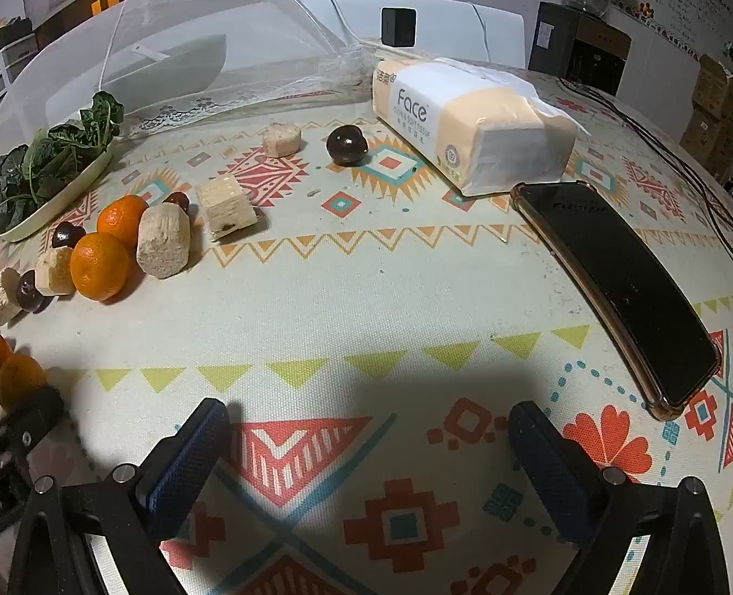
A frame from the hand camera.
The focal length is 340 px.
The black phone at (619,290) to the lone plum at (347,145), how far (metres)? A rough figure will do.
My estimate is 0.18 m.

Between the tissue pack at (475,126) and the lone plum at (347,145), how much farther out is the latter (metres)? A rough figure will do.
That's about 0.05 m.

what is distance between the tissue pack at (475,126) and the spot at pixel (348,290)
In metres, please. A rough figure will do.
Around 0.11 m.

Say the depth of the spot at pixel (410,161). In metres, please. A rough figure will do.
It's 0.22 m away.

